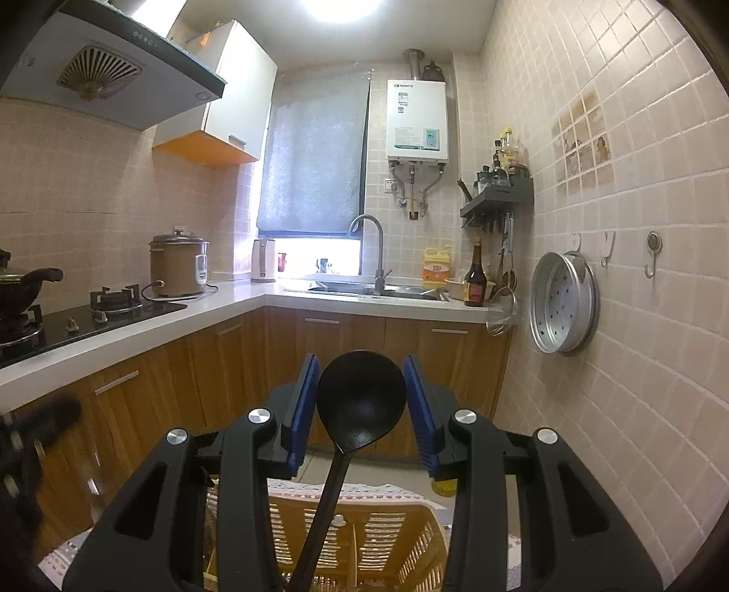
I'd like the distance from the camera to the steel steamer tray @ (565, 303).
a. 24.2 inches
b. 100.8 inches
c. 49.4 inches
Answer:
a. 24.2 inches
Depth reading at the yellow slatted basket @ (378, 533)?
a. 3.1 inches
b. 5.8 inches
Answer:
b. 5.8 inches
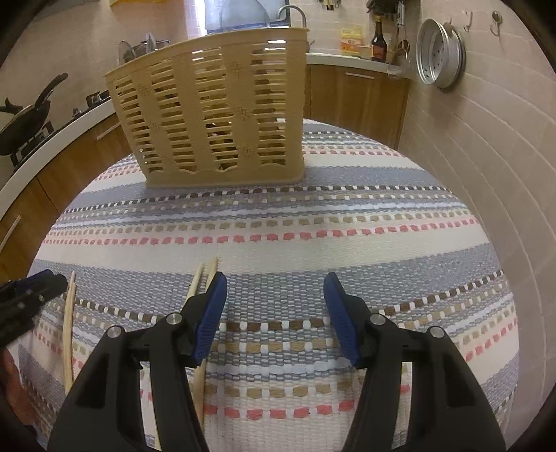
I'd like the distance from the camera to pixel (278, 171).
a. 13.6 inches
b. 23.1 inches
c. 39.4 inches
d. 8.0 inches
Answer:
d. 8.0 inches
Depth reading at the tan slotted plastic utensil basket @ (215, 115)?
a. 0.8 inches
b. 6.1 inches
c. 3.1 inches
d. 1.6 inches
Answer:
b. 6.1 inches
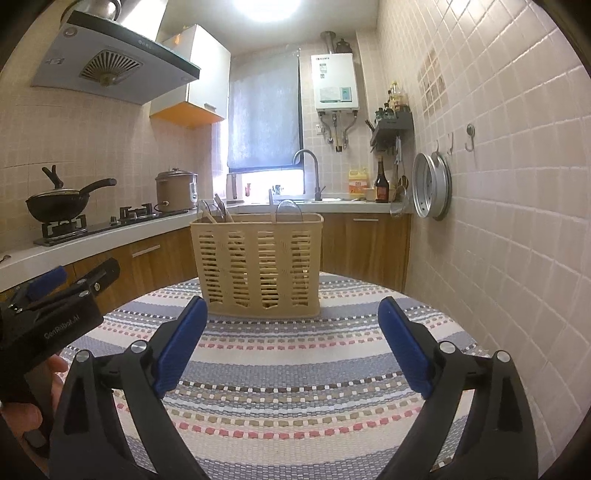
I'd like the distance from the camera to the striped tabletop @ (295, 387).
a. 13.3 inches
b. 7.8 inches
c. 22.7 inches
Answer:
b. 7.8 inches
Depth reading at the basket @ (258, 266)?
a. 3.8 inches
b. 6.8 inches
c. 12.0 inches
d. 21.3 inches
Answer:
c. 12.0 inches
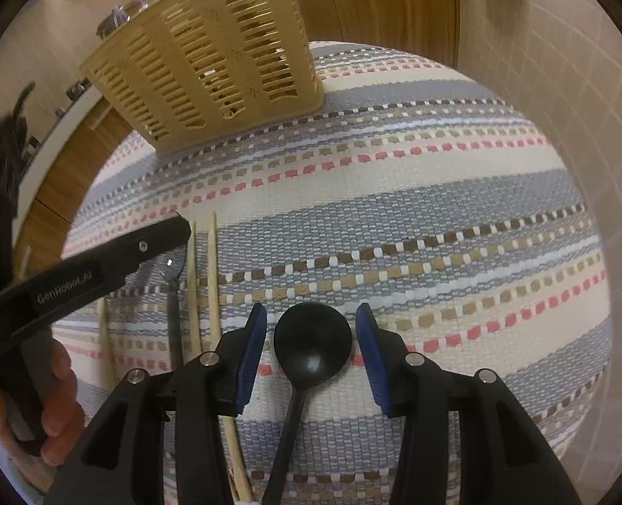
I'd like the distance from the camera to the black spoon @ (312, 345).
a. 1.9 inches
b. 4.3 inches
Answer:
b. 4.3 inches
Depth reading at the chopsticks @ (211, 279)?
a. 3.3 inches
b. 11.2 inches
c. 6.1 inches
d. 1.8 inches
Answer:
c. 6.1 inches
